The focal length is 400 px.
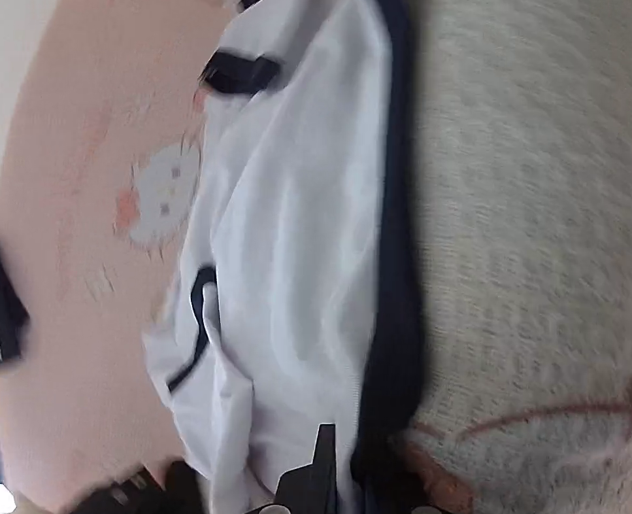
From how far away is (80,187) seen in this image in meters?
0.59

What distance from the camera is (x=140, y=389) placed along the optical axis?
58.5 centimetres

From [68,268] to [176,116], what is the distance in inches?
11.85

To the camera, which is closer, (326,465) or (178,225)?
(326,465)

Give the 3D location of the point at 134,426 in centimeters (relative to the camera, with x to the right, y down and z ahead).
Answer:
(-31.3, 26.8, 58.2)

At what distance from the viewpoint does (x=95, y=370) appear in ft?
1.91

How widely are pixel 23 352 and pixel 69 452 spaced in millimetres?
198

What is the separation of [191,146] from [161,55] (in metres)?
0.19

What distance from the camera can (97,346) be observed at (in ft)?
1.92

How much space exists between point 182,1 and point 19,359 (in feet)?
2.27

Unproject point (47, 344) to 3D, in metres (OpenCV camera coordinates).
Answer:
(-0.471, 0.129, 0.573)

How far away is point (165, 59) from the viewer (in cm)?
59.7

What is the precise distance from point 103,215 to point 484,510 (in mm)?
657

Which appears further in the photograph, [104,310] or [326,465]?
[104,310]

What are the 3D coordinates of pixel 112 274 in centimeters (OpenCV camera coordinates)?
(-32.8, 1.7, 59.0)

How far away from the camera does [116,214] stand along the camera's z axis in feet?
1.94

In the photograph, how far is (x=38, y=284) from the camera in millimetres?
575

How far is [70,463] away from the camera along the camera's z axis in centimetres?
56.6

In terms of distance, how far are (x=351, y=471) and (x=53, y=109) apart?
77.0cm

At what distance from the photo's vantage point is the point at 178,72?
23.64 inches
